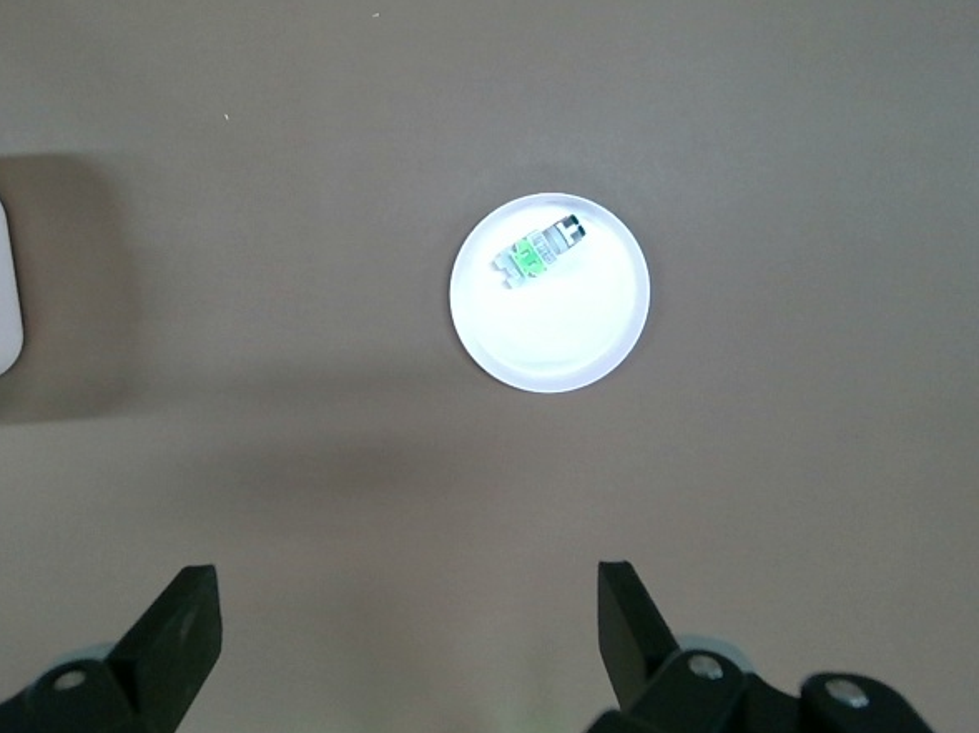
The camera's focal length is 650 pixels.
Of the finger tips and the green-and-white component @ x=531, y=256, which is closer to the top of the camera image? the green-and-white component @ x=531, y=256
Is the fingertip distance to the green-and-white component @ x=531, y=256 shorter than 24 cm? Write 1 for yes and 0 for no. 0
